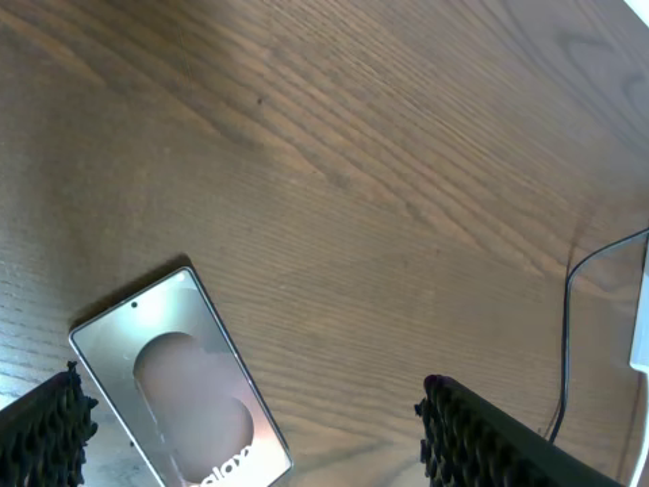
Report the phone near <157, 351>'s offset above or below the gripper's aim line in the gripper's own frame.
10.3 cm down.
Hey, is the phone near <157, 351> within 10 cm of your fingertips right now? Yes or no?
No.
